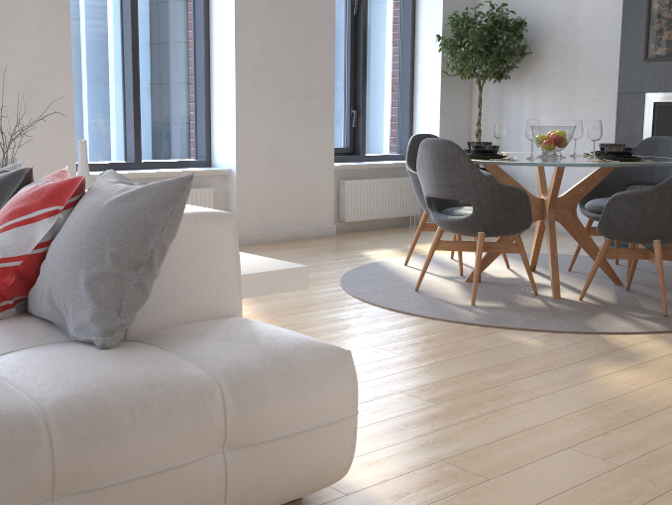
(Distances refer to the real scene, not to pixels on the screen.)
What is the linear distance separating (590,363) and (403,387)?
87cm

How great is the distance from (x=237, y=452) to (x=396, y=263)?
4.09m

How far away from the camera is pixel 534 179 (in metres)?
8.00

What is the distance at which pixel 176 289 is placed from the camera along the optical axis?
2.48 metres

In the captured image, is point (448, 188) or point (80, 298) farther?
point (448, 188)

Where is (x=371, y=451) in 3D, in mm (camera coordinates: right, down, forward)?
(106, 602, 2651)

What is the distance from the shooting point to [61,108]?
5.79 m

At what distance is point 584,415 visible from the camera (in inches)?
118

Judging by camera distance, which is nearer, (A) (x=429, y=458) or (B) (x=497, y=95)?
(A) (x=429, y=458)

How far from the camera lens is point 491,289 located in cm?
517

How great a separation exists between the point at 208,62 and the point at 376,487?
509 centimetres

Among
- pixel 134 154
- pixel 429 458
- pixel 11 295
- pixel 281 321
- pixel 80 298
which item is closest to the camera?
pixel 80 298

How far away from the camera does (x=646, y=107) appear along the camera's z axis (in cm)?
677

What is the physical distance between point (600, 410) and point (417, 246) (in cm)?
394

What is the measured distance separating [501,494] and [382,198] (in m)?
5.64

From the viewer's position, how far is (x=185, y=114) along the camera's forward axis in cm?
694

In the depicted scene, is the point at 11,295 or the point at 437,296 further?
the point at 437,296

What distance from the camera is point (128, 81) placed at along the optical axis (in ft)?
21.4

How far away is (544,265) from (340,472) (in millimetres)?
4038

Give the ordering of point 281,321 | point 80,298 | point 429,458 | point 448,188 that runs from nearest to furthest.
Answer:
point 80,298 < point 429,458 < point 281,321 < point 448,188

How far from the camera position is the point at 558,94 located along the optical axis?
773 centimetres

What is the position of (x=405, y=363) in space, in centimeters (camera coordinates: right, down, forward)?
(29, 46, 361)

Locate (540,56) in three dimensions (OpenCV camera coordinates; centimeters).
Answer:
(182, -174, 783)
